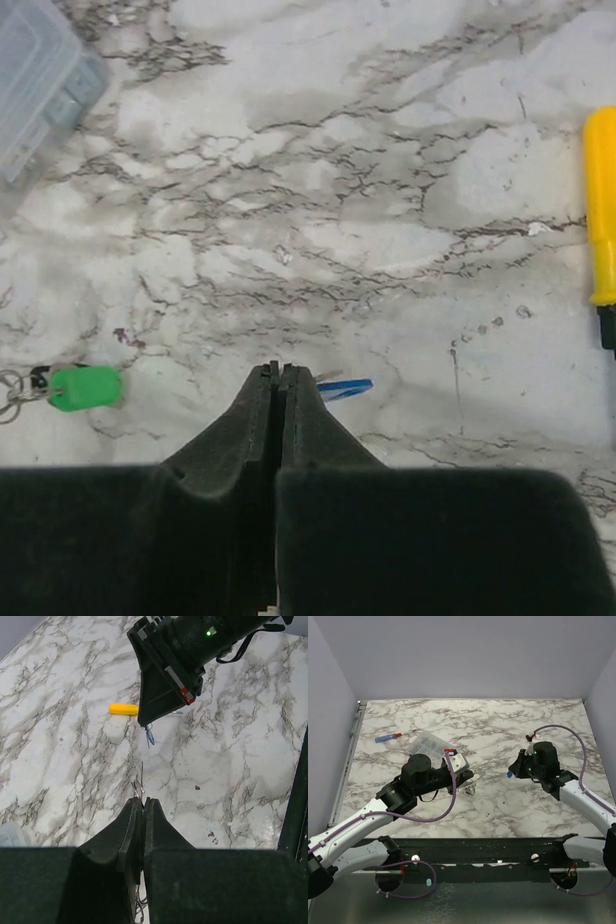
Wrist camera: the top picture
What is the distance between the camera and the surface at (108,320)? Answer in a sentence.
The surface at (108,320) is at a depth of 30.6 cm.

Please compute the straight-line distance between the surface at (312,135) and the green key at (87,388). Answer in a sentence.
The green key at (87,388) lies at a distance from the surface at (312,135) of about 17.8 cm.

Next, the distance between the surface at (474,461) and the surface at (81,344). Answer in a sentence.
A straight line from the surface at (474,461) to the surface at (81,344) would be 23.8 cm long.

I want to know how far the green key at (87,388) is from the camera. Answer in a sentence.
Looking through the camera, the green key at (87,388) is about 26.4 cm away.

